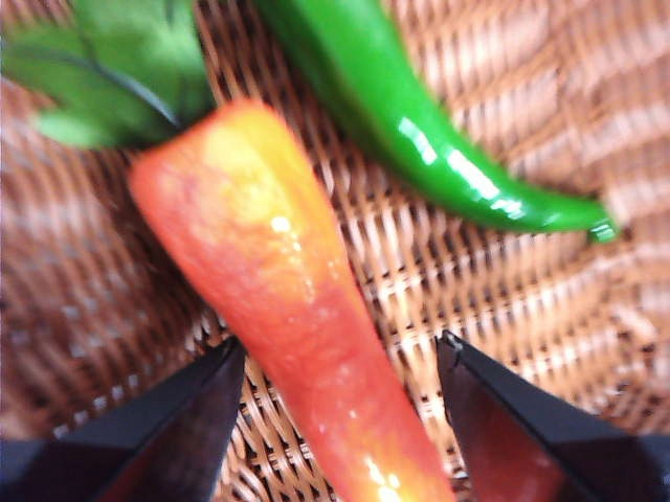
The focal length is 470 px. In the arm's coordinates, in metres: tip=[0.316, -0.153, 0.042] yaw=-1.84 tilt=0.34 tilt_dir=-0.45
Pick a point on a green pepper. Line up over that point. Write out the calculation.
Green pepper: pixel (419, 137)
Going straight down, the gripper lands at: (338, 332)
Offset right in the image ~ 0.020 m
Offset up in the image ~ 0.058 m
Image right, in the arm's axes = (cos(yaw), sin(yaw)) = (cos(-1.84), sin(-1.84)) = (-0.266, -0.964)
Image up, in the arm's axes = (-sin(yaw), cos(yaw)) = (0.964, -0.266)
Move = offset right * image right + offset up * image up = 0.020 * (-0.266, -0.964) + 0.058 * (0.964, -0.266) = (0.051, -0.035) m
Target = tip + move = (0.316, -0.153) + (0.051, -0.035) = (0.367, -0.188) m
Length of the move = sqrt(0.051**2 + (-0.035)**2) = 0.062 m
Already lined up (within 0.02 m)? 0.062 >= 0.02, so no
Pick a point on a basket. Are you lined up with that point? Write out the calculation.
Basket: pixel (503, 283)
Going straight down, the gripper lands at: (338, 332)
Offset right in the image ~ 0.055 m
Offset up in the image ~ 0.015 m
Image right, in the arm's axes = (cos(yaw), sin(yaw)) = (cos(-1.84), sin(-1.84)) = (-0.266, -0.964)
Image up, in the arm's axes = (-sin(yaw), cos(yaw)) = (0.964, -0.266)
Move = offset right * image right + offset up * image up = 0.055 * (-0.266, -0.964) + 0.015 * (0.964, -0.266) = (0.000, -0.057) m
Target = tip + move = (0.316, -0.153) + (0.000, -0.057) = (0.316, -0.210) m
Length of the move = sqrt(0.000**2 + (-0.057)**2) = 0.057 m
Lined up (within 0.02 m)? 0.057 >= 0.02, so no
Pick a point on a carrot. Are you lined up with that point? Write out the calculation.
Carrot: pixel (284, 303)
Going straight down, the gripper lands at: (338, 332)
Offset right in the image ~ -0.014 m
Offset up in the image ~ 0.015 m
Image right, in the arm's axes = (cos(yaw), sin(yaw)) = (cos(-1.84), sin(-1.84)) = (-0.266, -0.964)
Image up, in the arm's axes = (-sin(yaw), cos(yaw)) = (0.964, -0.266)
Move = offset right * image right + offset up * image up = -0.014 * (-0.266, -0.964) + 0.015 * (0.964, -0.266) = (0.018, 0.010) m
Target = tip + move = (0.316, -0.153) + (0.018, 0.010) = (0.334, -0.143) m
Length of the move = sqrt(0.018**2 + 0.010**2) = 0.021 m
Lined up (within 0.02 m)? 0.021 >= 0.02, so no
